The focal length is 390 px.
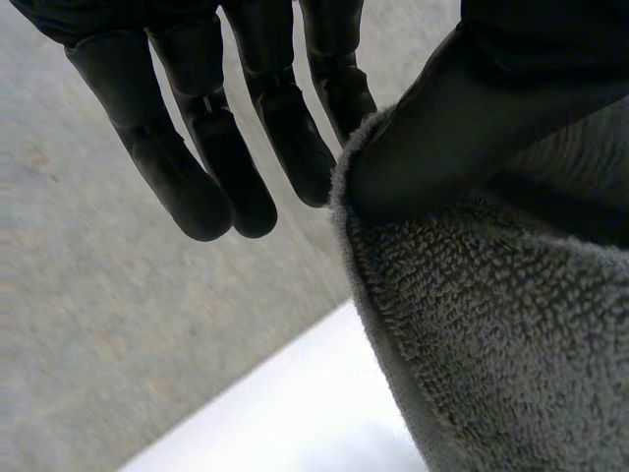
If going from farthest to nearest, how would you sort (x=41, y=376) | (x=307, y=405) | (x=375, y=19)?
(x=375, y=19)
(x=41, y=376)
(x=307, y=405)

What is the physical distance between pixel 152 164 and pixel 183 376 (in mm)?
500

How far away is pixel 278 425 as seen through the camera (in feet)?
1.281

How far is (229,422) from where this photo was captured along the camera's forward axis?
45.9 centimetres

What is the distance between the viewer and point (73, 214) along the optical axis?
51.2cm

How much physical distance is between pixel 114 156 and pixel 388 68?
47.1 cm

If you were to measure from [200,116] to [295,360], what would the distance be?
1.432ft

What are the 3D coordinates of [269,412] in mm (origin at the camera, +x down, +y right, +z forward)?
(192, -50, 425)

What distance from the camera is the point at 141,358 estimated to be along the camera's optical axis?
0.532m

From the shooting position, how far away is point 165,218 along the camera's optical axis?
549 mm

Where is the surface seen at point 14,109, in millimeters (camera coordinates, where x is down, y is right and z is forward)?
(-167, -388, 493)

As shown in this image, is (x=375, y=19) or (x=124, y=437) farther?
(x=375, y=19)

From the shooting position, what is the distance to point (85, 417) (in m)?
0.508

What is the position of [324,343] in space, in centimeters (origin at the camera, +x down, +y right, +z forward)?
(14.0, 1.3, 51.6)

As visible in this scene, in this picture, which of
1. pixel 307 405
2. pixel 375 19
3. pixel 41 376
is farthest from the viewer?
pixel 375 19

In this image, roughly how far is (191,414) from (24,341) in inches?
9.30

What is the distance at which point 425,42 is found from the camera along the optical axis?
2.309 ft

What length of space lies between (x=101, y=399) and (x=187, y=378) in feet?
0.365

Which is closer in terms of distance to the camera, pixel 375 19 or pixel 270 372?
pixel 270 372

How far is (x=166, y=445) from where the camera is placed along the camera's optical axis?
50.0 cm

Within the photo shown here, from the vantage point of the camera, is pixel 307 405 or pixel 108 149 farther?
pixel 108 149

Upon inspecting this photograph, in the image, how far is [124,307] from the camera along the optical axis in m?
0.528

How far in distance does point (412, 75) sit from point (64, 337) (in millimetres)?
688
